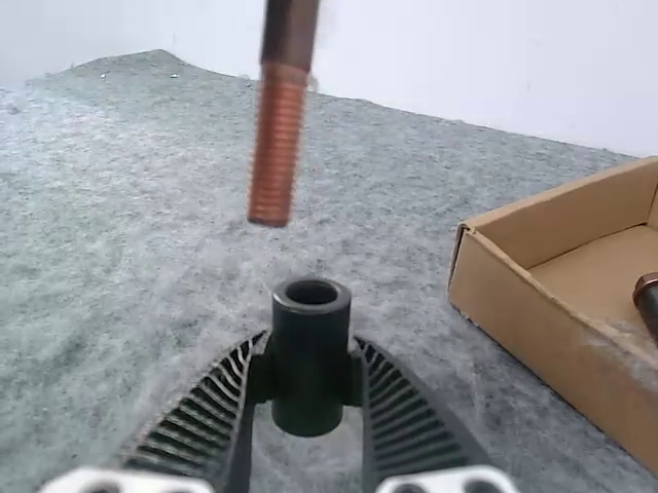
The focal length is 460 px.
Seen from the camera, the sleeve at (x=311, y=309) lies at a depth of 11.2cm.
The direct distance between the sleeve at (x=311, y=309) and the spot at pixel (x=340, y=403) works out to 3.0cm.
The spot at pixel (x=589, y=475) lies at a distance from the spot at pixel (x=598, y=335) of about 4.5cm.
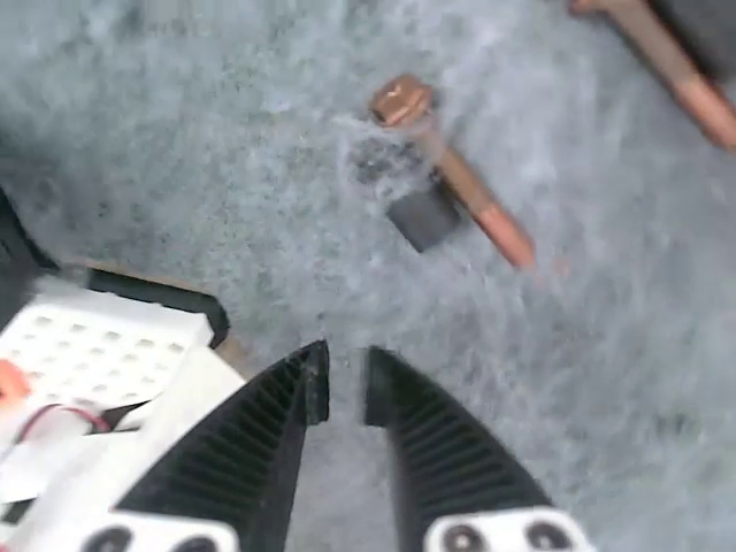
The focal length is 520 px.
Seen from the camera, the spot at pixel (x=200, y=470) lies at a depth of 8.7cm.
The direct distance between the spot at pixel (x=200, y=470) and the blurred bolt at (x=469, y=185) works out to 11.9cm.
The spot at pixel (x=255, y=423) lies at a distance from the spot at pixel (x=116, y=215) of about 11.3cm.
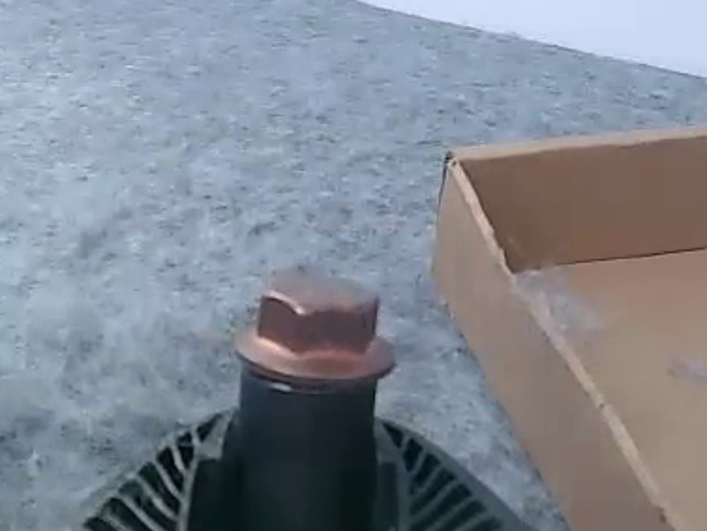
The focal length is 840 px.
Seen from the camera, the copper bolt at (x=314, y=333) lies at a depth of 10.8cm.
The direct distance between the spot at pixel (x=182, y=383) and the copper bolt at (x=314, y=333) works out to 10.8cm.
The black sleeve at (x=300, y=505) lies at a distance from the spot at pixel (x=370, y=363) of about 2.1cm.
